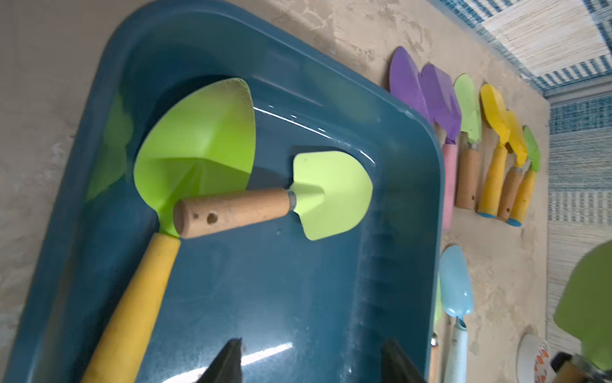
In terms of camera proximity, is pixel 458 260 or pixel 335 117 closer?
pixel 335 117

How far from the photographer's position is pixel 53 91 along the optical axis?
0.150 meters

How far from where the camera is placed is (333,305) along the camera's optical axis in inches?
9.72

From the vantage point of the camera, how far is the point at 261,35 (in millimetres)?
146

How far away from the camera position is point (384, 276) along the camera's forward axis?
0.249m

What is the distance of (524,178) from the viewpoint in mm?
453

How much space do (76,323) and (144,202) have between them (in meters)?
0.069

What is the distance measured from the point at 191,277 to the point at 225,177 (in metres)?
0.070

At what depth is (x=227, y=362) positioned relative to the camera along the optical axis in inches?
3.13

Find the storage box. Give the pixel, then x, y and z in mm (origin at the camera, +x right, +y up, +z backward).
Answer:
(261, 300), at (-36, -83, -212)

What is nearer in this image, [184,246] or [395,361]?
[395,361]

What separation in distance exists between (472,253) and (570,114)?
51.4 cm

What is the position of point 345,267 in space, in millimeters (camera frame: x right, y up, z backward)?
(39, -70, -252)

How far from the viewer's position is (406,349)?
221 millimetres

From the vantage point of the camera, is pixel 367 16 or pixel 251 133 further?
pixel 367 16

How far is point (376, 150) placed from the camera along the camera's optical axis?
25.8cm

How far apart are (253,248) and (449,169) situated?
27.5 cm

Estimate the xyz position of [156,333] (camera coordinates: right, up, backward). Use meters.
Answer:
(-0.099, -0.088, -0.176)
